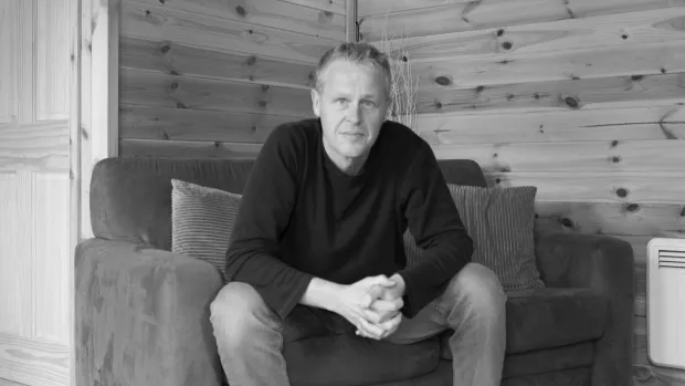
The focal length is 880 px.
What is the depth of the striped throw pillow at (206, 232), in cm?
259.0
